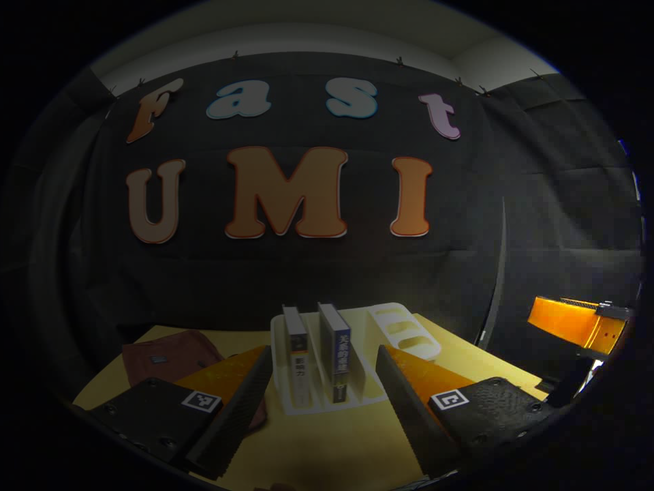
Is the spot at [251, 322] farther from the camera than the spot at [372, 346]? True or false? true
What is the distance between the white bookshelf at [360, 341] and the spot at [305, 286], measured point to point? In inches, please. 10.7
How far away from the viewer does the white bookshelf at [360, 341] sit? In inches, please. 23.0
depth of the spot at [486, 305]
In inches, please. 33.5
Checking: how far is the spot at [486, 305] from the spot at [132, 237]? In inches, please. 62.6
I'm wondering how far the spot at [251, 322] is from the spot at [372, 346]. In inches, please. 17.6
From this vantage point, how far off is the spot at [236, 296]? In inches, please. 26.3
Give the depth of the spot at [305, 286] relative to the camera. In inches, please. 27.8
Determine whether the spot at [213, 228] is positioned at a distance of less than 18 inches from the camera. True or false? false
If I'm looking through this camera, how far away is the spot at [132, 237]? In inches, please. 21.7
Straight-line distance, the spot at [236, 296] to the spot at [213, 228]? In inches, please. 10.5
